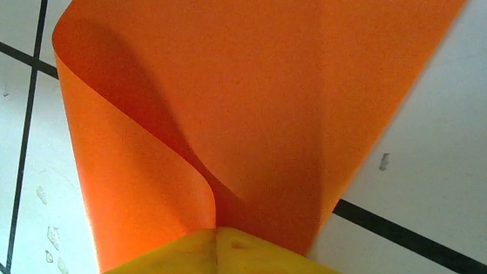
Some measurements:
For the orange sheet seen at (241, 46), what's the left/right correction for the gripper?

The off-center distance of the orange sheet from the gripper centerline is 0.6 cm right.

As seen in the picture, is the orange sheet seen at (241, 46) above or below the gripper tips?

The orange sheet seen at (241, 46) appears above the gripper tips in the picture.

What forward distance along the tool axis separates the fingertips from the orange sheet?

The remaining forward travel before the fingers are even with the orange sheet is 1.8 cm.

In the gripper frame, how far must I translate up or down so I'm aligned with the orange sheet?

In the wrist camera image, the vertical offset of the orange sheet from the gripper's pointing line is 5.0 cm up.

